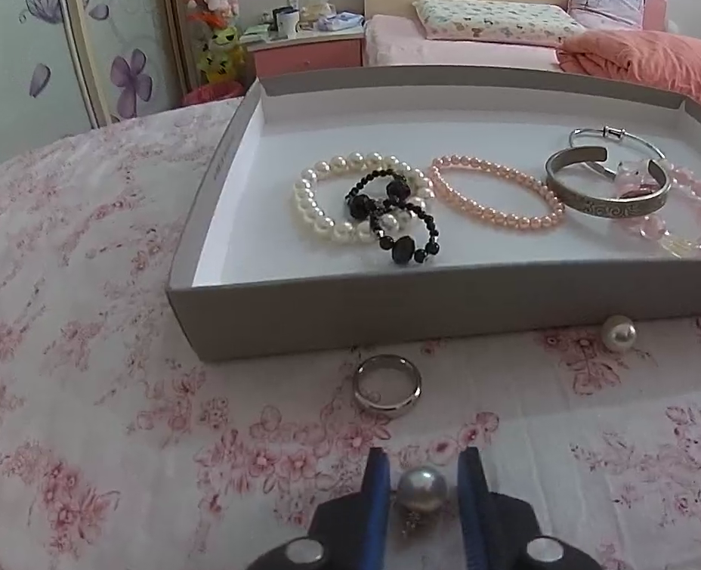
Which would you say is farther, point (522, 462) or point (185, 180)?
point (185, 180)

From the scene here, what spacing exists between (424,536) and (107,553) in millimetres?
95

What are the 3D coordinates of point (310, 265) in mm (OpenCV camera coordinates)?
(-16, -8, 188)

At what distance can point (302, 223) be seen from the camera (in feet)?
0.686

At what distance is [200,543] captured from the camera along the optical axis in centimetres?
11.0

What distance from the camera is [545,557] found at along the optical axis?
0.209 feet

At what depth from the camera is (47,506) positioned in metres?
0.119

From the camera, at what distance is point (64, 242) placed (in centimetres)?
23.3

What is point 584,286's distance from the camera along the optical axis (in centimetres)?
13.7

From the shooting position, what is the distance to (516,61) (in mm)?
1339

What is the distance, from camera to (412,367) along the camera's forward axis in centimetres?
14.4

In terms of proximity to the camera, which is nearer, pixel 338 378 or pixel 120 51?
pixel 338 378

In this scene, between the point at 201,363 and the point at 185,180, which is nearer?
the point at 201,363

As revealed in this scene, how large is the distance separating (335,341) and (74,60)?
1513mm

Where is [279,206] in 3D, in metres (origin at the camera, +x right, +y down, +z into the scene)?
(-0.034, -0.038, 0.221)

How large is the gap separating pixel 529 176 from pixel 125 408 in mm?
217

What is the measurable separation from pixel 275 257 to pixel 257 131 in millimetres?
121
